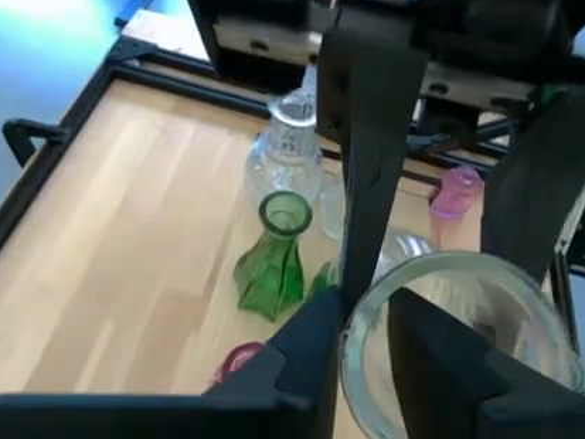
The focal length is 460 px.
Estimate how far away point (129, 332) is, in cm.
51.5
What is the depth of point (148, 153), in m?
0.651
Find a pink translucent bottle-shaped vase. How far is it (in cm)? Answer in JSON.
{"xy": [461, 180], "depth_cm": 64.1}
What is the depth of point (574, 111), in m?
0.131
